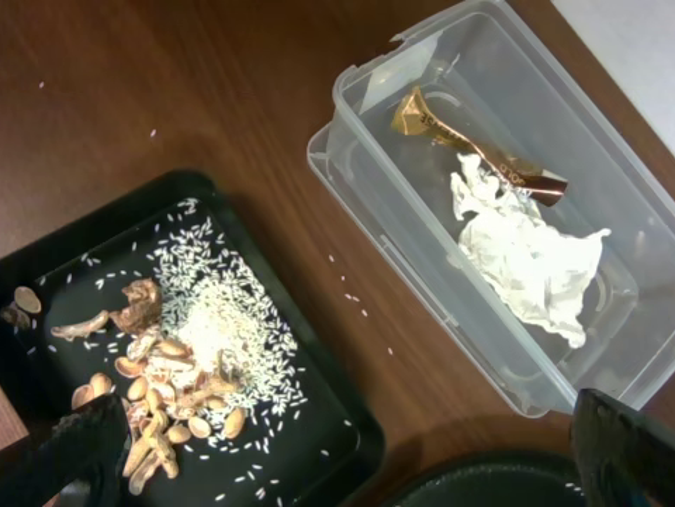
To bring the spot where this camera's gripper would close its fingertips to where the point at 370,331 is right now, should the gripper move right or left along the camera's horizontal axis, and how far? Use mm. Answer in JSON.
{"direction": "right", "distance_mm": 26}

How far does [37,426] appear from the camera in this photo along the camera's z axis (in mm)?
312

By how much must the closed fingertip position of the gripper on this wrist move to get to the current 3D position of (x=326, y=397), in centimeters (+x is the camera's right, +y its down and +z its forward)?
(-1.1, 8.2, 27.2)

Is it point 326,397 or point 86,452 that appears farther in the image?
point 326,397

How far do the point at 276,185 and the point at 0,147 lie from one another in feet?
0.718

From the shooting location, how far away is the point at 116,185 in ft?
1.248

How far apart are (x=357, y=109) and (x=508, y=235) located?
0.176 m

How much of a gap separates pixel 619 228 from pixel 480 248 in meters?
0.132

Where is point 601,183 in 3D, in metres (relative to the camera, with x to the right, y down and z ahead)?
(0.237, -0.062, 0.399)

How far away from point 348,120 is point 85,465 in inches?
10.77

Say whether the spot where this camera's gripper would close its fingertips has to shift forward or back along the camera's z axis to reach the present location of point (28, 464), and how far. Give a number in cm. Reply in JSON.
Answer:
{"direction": "back", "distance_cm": 2.7}

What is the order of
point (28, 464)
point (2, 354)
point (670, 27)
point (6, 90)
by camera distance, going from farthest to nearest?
point (670, 27) → point (6, 90) → point (2, 354) → point (28, 464)

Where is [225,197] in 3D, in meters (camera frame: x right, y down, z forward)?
(-0.095, -0.047, 0.395)

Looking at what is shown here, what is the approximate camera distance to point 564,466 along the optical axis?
388 mm

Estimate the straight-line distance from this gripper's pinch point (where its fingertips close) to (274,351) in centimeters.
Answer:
28.1

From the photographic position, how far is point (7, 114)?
37.9 cm

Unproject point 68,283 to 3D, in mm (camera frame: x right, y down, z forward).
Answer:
(-204, 23, 352)

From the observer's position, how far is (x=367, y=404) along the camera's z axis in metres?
0.375

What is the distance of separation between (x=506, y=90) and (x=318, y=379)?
1.036 ft

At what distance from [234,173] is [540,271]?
0.943 feet

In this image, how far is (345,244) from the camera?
406 millimetres

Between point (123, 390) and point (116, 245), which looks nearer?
point (123, 390)

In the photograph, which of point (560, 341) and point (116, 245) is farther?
point (560, 341)

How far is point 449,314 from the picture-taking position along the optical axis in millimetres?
401

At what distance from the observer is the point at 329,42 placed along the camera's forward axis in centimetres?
45.5

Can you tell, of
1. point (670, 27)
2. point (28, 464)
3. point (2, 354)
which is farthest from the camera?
point (670, 27)

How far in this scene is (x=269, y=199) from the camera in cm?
40.2
